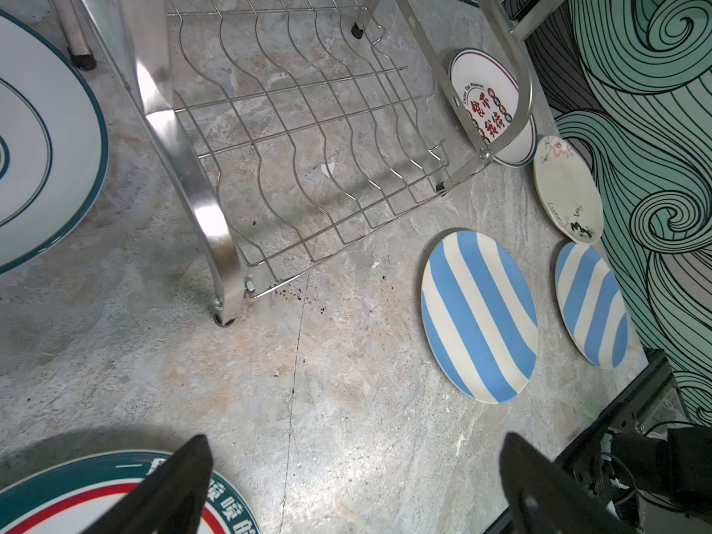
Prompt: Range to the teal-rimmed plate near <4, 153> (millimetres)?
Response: 207 mm

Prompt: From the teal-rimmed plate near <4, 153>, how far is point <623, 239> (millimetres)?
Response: 893 mm

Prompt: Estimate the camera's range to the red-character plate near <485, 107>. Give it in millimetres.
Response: 505 mm

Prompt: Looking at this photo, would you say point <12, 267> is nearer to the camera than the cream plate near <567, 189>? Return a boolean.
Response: True

